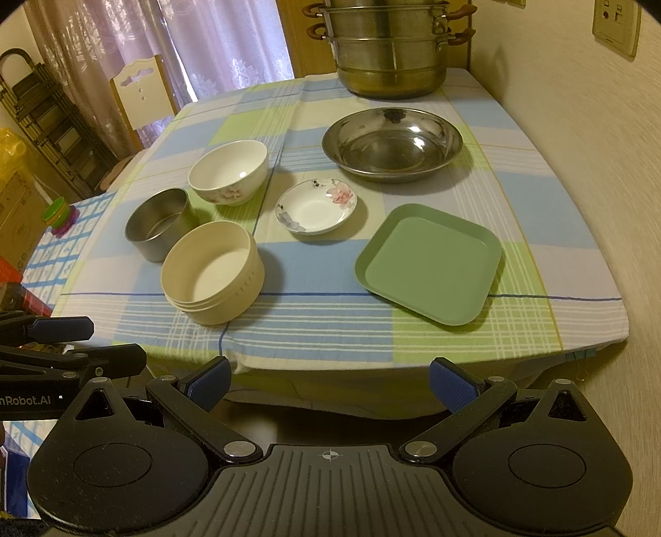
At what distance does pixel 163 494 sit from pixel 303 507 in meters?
0.03

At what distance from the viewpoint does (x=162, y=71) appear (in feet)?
3.67

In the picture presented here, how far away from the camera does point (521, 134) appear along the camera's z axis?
1.472 feet

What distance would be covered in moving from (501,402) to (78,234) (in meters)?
1.50

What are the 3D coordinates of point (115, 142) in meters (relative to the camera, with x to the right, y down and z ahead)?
(-1.629, -1.095, 1.755)

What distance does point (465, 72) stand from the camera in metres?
0.64

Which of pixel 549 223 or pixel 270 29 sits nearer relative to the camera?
pixel 549 223

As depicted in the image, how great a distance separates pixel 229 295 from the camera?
295 mm

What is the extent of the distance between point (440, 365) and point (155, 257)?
409 millimetres

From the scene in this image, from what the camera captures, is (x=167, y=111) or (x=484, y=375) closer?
(x=484, y=375)

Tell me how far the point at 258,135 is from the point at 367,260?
0.40m

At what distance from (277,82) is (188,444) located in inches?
36.92

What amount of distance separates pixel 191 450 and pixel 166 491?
13mm

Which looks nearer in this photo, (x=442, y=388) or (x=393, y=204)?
(x=442, y=388)

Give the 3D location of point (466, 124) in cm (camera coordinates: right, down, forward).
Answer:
(26.0, -30.5, 48.4)

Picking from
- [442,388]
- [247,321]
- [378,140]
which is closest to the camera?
[442,388]

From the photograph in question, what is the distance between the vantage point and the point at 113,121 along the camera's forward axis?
1.60 meters

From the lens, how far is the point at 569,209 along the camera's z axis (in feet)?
1.10

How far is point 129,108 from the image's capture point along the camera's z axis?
4.107 feet

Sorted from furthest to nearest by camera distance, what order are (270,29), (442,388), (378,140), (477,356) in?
(270,29), (378,140), (477,356), (442,388)

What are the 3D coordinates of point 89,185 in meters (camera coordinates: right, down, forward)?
(-1.801, -0.755, 1.715)

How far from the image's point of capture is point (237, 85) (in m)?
1.48

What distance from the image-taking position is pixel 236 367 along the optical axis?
311 mm
